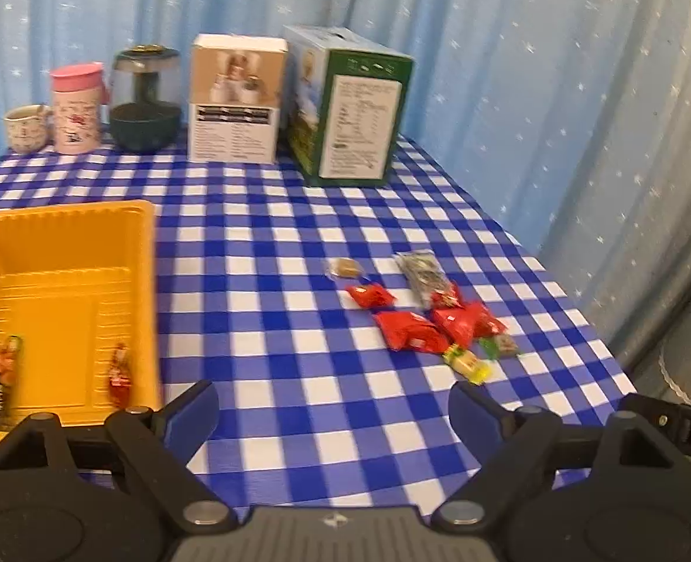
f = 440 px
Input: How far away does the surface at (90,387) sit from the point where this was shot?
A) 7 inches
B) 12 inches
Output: B) 12 inches
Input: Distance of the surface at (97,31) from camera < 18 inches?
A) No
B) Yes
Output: A) No
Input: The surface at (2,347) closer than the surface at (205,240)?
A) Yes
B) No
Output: A) Yes
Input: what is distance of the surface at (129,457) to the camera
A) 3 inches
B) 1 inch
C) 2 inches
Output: A) 3 inches
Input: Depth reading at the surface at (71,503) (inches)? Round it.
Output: 2 inches
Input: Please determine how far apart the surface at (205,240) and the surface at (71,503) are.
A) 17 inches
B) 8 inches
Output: A) 17 inches
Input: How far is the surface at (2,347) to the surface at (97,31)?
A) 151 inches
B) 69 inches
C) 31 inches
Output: C) 31 inches
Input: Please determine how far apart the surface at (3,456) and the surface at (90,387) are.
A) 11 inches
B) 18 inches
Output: A) 11 inches
